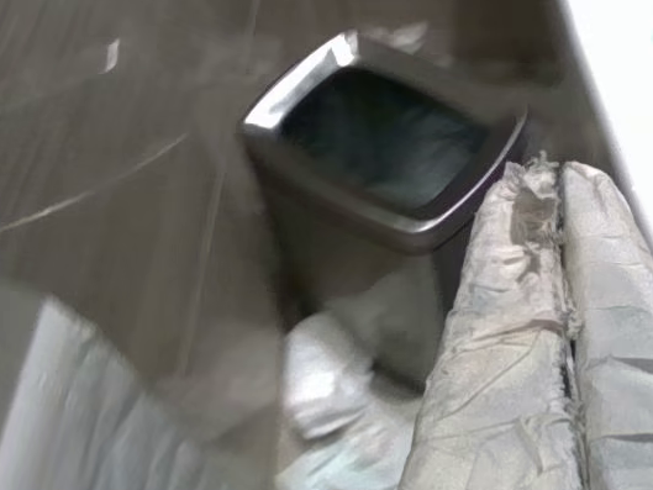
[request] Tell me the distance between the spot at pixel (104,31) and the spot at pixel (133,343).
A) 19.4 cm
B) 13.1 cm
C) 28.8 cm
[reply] A
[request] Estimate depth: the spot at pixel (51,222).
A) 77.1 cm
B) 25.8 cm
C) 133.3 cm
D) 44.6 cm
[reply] D
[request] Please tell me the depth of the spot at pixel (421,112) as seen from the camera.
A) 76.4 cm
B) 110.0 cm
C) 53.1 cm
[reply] A
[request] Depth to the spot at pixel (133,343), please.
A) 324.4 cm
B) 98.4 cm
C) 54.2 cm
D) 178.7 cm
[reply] C
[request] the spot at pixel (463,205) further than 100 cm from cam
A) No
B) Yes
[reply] A
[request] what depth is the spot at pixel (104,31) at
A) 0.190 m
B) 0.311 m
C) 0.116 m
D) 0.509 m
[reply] D
